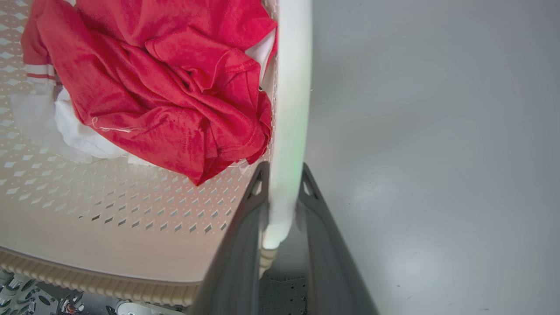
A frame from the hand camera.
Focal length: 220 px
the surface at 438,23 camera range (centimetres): 26.8
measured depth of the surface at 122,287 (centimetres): 12.7
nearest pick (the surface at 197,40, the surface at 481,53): surface at 197,40
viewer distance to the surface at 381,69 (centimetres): 29.8
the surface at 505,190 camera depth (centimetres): 33.0
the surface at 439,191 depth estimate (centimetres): 34.3
